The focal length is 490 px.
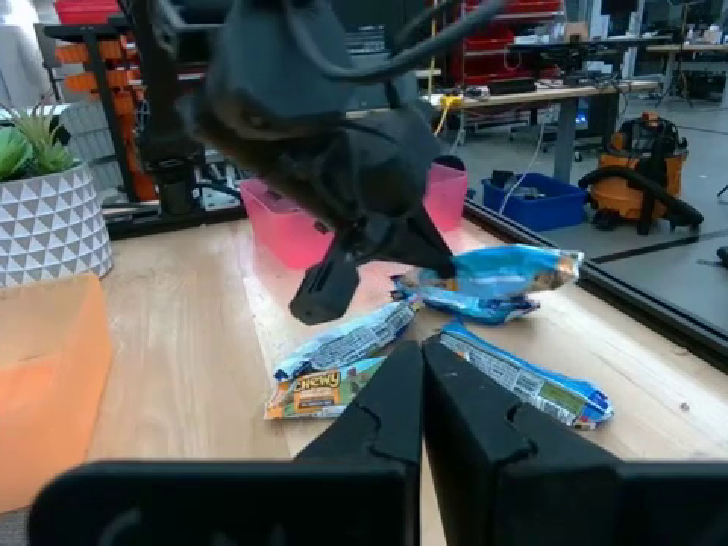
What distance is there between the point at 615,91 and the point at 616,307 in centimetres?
320.2

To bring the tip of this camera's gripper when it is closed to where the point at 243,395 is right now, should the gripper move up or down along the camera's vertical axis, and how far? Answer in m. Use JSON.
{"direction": "down", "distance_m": 0.071}

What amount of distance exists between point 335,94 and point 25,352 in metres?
0.36

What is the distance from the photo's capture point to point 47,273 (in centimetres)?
52.9

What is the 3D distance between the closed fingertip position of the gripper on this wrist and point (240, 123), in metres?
0.17

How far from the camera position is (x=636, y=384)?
0.34 m

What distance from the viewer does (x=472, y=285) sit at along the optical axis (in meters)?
0.38

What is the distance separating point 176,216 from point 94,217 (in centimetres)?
16.2

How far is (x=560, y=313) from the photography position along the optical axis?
0.43 metres

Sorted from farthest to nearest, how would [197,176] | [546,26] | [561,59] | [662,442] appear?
1. [546,26]
2. [561,59]
3. [197,176]
4. [662,442]

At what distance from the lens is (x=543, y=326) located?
0.41 metres

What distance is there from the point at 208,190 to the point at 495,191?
2.67 m

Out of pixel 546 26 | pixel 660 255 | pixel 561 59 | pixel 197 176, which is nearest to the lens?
pixel 197 176

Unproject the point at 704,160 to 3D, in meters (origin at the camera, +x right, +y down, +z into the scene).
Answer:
(2.907, -0.965, 4.106)

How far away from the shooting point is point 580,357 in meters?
0.37

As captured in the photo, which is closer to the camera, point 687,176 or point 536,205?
point 536,205

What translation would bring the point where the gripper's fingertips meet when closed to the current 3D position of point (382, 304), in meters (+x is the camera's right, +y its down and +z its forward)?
(0.006, 0.010, 0.365)

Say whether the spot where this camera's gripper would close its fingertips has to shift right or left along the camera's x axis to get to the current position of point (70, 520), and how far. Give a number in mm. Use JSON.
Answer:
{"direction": "left", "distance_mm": 34}

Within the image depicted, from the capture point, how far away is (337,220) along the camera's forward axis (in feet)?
1.07

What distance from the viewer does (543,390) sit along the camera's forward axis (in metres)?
0.32

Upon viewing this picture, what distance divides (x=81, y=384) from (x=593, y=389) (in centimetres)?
33.4

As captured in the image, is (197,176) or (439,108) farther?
(439,108)

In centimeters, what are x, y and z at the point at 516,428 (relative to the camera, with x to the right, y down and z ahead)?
(2.1, 2.1, 6.6)

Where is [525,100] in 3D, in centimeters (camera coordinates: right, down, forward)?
(92.5, -98.5, 279.0)

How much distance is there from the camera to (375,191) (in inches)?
12.15

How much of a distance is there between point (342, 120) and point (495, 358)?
0.649 ft
